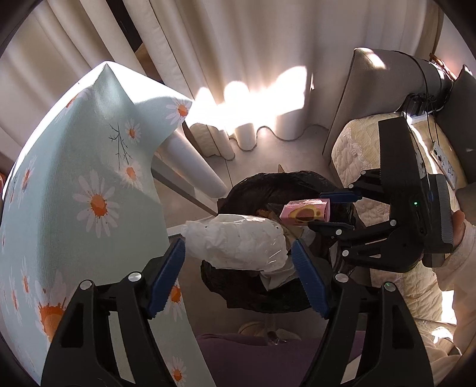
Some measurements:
Prompt: Width of the pink wrapper please. Report lengths in mm. A rough figure will do.
Response: Just about 32 millimetres.

Prompt: Give the depth of the white leg relative to the camera. Report lengths in mm. A rough figure will do.
Response: It's about 400 millimetres away.

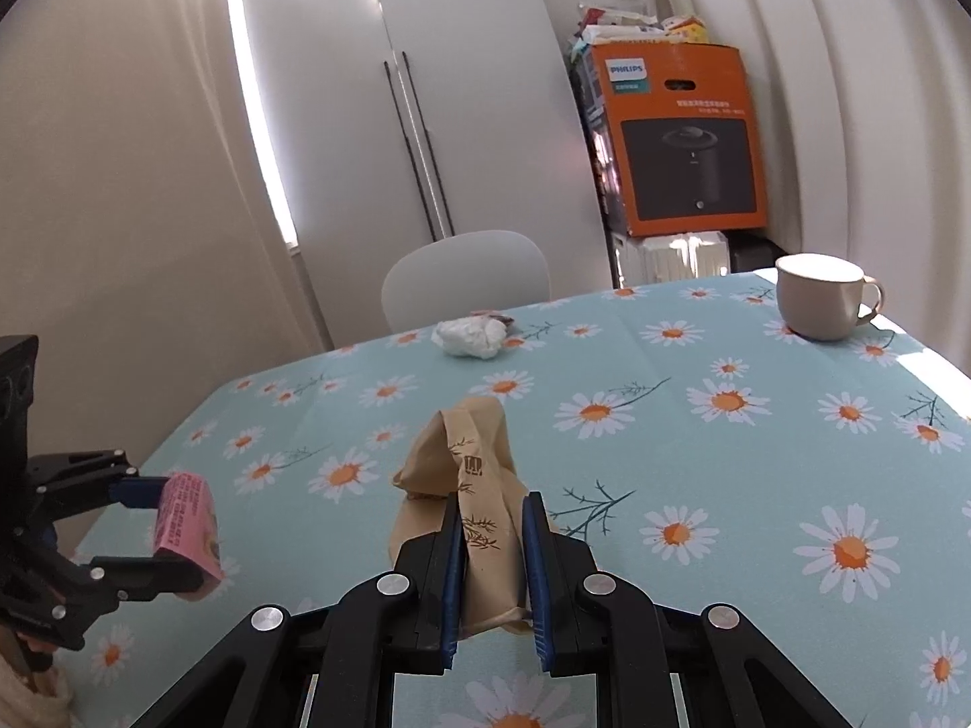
Prompt: Give the depth of the crumpled white tissue relative to the camera. Report lengths in mm. A rough figure will do.
Response: It's about 429 millimetres away.

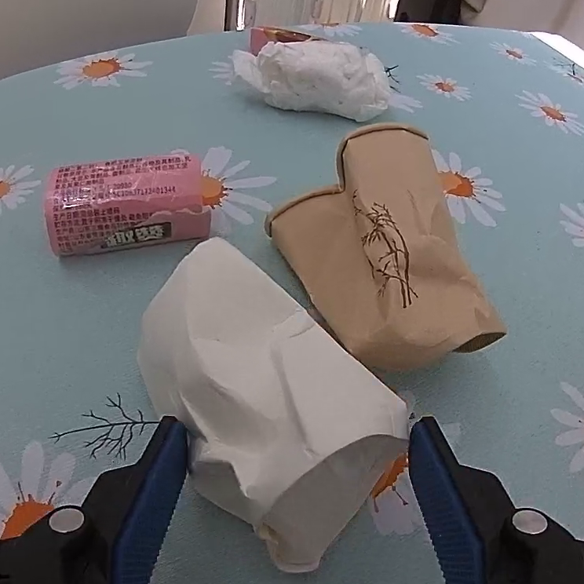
Prompt: Give the depth of the flattened brown paper cup at column 391, row 258 relative to the camera. Report lengths in mm. A rough figure will do.
Response: It's about 141 millimetres away.

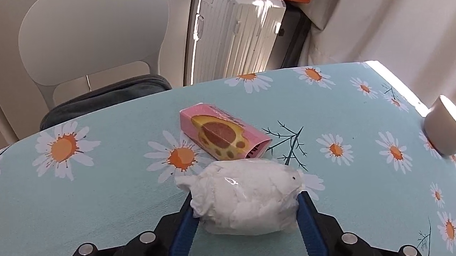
Prompt: Give the depth of the desk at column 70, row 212 relative to the camera. Report lengths in mm. A rough figure will do.
Response: It's about 105 millimetres away.

